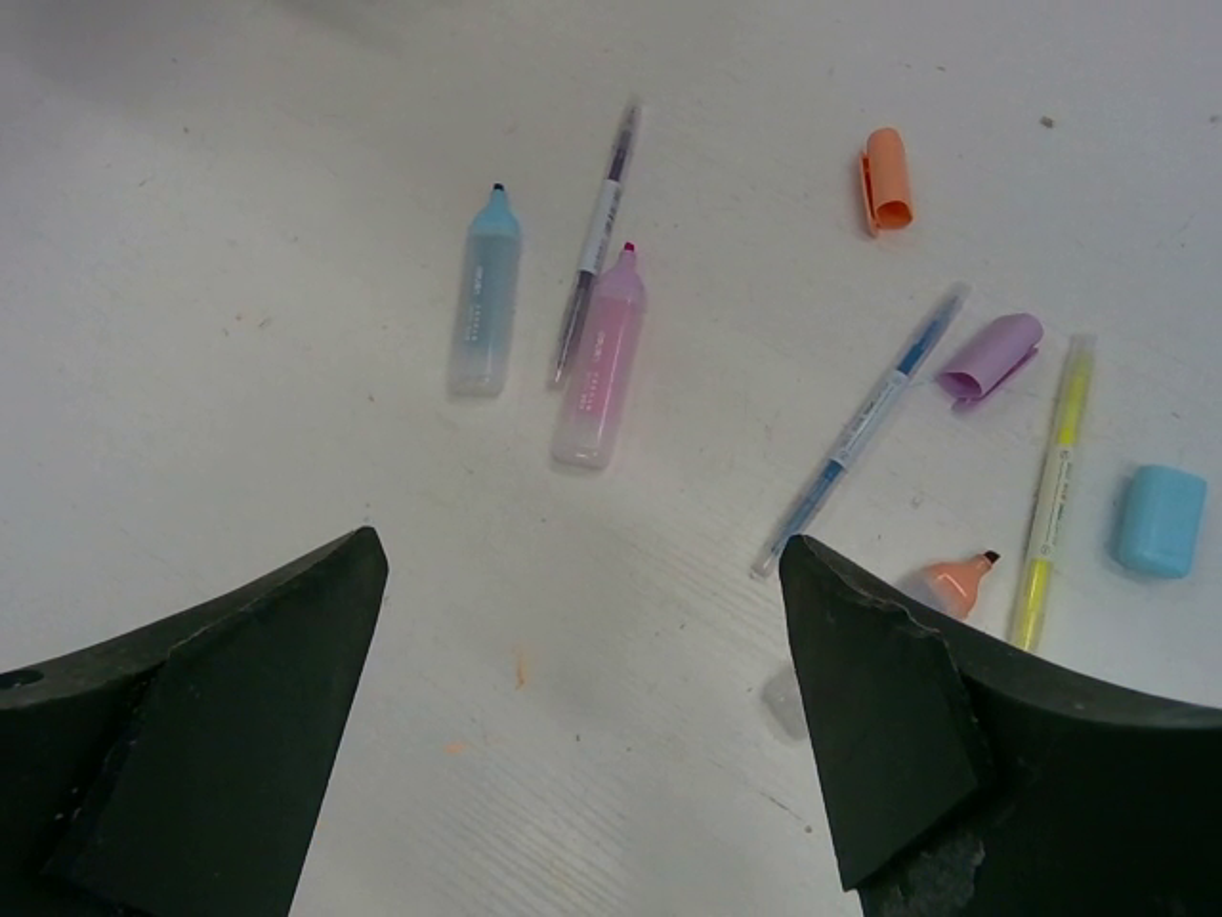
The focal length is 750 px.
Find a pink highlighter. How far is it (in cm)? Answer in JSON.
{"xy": [596, 396], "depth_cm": 31.3}
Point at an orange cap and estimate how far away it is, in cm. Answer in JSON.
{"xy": [884, 163], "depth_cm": 32.4}
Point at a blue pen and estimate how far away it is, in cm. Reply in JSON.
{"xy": [867, 419], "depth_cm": 31.0}
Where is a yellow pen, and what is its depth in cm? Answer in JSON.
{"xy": [1079, 363], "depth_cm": 30.7}
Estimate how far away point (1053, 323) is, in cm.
31.8
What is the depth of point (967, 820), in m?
0.074
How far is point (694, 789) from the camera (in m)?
0.277
